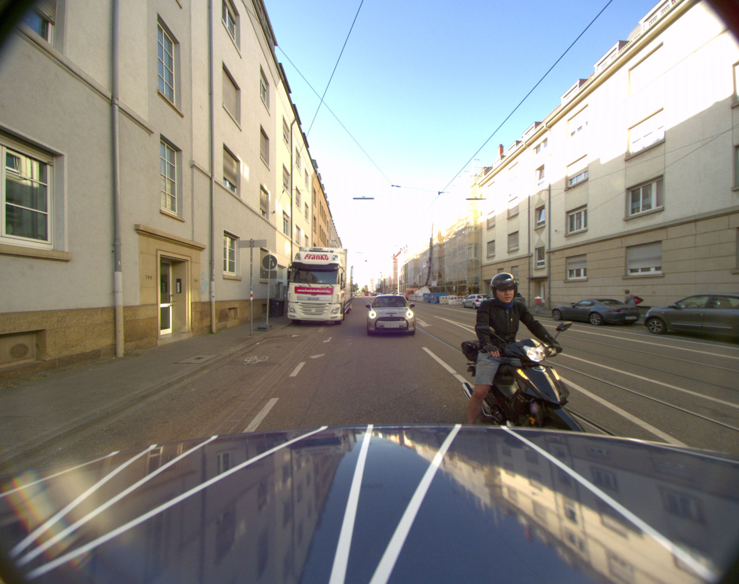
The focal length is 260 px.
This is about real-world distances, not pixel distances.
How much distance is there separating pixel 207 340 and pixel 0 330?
466cm

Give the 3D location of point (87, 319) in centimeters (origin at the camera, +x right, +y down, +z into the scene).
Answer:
(-544, 48, 498)

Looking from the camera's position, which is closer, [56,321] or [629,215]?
[56,321]

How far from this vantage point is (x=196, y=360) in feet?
19.8

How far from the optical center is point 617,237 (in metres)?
14.7

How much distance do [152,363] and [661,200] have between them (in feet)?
71.3

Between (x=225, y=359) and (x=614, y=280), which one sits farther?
(x=614, y=280)

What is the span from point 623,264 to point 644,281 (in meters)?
1.46

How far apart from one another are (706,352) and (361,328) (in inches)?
428

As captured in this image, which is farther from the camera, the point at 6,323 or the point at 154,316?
the point at 154,316

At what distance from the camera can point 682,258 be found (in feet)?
38.9

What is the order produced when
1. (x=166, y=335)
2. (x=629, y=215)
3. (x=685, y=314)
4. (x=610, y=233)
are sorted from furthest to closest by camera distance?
(x=610, y=233)
(x=629, y=215)
(x=685, y=314)
(x=166, y=335)

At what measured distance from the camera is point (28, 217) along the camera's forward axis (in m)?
4.59

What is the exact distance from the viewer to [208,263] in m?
9.01

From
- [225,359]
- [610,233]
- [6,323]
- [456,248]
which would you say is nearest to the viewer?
[6,323]

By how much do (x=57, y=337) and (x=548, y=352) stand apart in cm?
738

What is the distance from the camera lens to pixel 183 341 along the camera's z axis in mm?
7689

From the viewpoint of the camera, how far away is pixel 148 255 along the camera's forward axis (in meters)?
6.46

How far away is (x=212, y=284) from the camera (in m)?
9.13

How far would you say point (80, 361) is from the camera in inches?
192

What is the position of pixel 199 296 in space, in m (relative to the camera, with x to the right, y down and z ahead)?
(-5.66, 0.05, 8.57)

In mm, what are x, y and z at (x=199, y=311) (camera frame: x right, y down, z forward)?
(-5614, 544, 8510)

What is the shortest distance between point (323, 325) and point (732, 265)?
17139 mm
